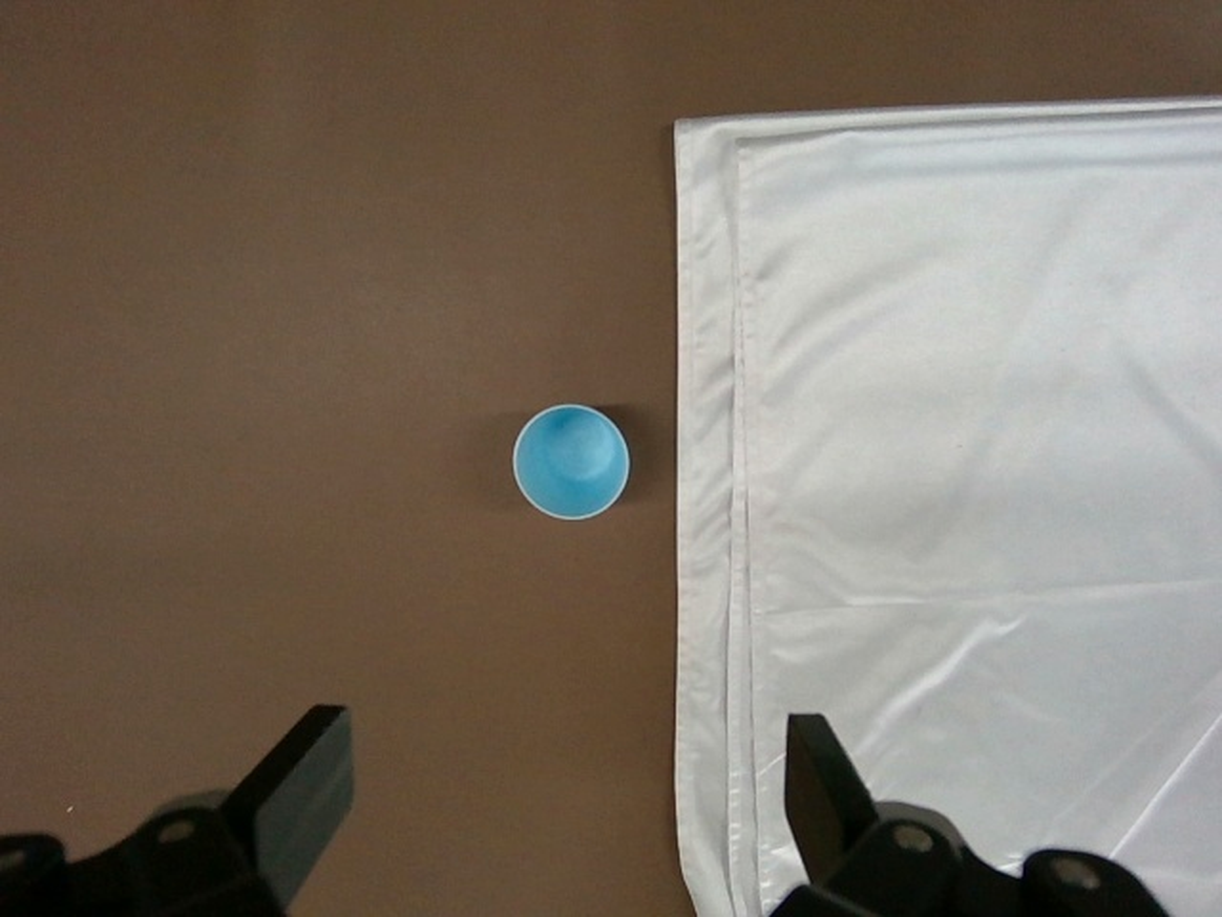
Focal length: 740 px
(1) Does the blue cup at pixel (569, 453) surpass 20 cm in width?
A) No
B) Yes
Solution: A)
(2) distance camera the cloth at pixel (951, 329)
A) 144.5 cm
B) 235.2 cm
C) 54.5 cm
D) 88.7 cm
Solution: C)
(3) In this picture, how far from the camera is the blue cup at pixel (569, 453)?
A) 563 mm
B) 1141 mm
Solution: A)
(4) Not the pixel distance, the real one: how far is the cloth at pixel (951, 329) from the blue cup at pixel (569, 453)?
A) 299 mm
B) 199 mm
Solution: A)
